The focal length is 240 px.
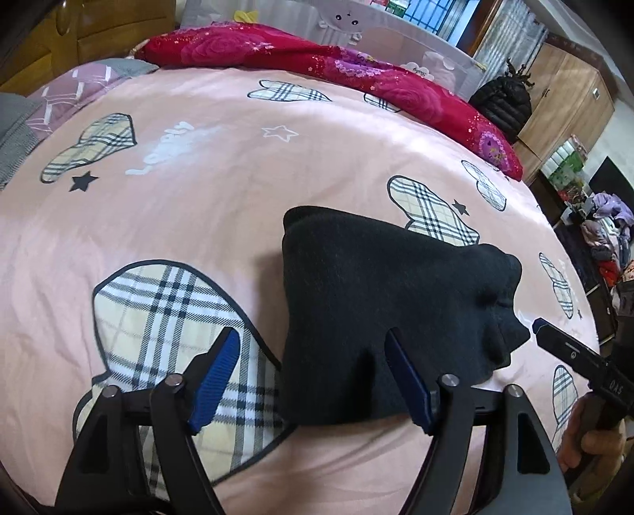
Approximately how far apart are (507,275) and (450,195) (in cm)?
29.1

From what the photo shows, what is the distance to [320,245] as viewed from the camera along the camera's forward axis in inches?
6.11

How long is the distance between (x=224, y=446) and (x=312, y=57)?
0.885 meters

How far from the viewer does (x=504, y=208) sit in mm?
506

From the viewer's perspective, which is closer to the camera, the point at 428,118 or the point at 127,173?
the point at 127,173

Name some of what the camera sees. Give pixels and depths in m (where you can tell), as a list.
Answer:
- pink bedsheet (198, 222): 0.217 m
- red floral quilt (317, 60): 0.557 m
- black puffer jacket (501, 103)

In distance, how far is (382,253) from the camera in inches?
6.38

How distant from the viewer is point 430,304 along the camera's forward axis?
0.151m

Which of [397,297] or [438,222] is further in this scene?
[438,222]

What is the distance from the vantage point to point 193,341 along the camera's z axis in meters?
0.158

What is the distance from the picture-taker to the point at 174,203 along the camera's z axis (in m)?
0.220

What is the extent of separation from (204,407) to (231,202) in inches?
8.45

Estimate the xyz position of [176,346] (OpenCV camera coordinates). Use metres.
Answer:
(-0.097, 0.058, 0.151)

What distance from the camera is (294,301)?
0.143 metres

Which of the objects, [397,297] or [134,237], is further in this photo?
[134,237]

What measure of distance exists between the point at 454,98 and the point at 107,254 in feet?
3.580

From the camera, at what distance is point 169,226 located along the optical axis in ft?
0.670

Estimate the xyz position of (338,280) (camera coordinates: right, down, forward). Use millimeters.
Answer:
(17, 8, 146)
